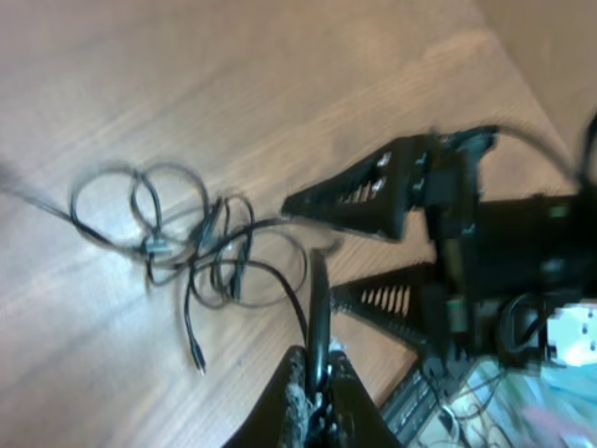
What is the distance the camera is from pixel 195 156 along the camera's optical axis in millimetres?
505

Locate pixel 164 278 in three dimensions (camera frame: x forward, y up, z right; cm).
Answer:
(45.6, -6.0, -14.7)

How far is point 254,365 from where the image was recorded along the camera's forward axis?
47.1 cm

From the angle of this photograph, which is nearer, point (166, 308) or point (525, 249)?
point (525, 249)

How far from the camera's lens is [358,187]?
22.7cm

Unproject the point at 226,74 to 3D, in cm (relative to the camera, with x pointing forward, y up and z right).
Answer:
(55.1, 20.2, -9.6)

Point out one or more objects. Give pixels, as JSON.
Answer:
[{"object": "tangled cables", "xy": [192, 237]}]

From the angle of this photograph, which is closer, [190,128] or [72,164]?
[72,164]

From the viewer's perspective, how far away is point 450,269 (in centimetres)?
19.6

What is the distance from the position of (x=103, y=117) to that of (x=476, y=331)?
17.59 inches

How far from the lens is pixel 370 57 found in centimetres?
67.2

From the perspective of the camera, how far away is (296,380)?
75 mm

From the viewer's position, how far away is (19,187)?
0.421 meters

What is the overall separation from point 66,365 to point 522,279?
1.338 ft

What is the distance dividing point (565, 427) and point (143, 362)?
1.600 meters

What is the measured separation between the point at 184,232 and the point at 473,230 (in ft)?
1.168

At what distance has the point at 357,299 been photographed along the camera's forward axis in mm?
276

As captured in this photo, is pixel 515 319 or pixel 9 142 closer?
pixel 515 319
